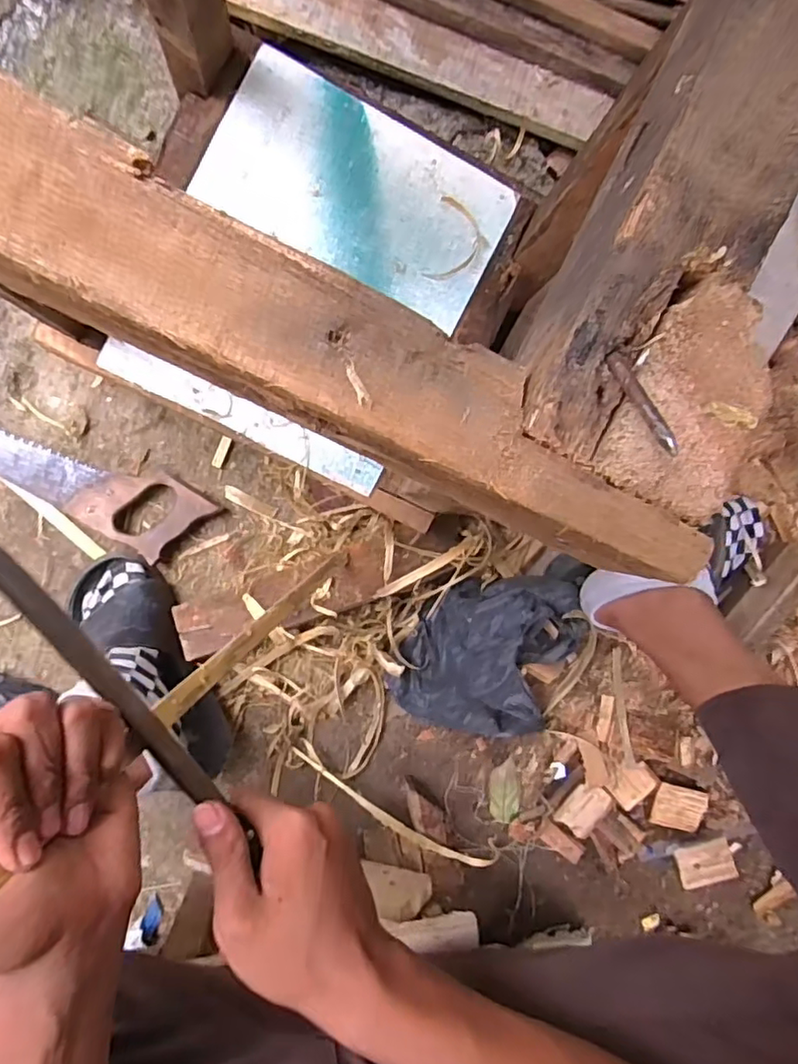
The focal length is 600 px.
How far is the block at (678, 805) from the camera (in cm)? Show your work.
Edge pixels: (653, 799), (707, 811)
Physical size ≈ 7.0 cm
Size in pixels = √((707 - 653)² + (811 - 799)²) = 55 px
Depth = focal length · physical size / size in pixels = 600 · 7.0 / 55 = 76.4 cm
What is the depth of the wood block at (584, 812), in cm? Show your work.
Edge pixels: (603, 788), (567, 829)
Physical size ≈ 6.8 cm
Size in pixels = √((603 - 567)² + (829 - 788)²) = 55 px
Depth = focal length · physical size / size in pixels = 600 · 6.8 / 55 = 74.2 cm
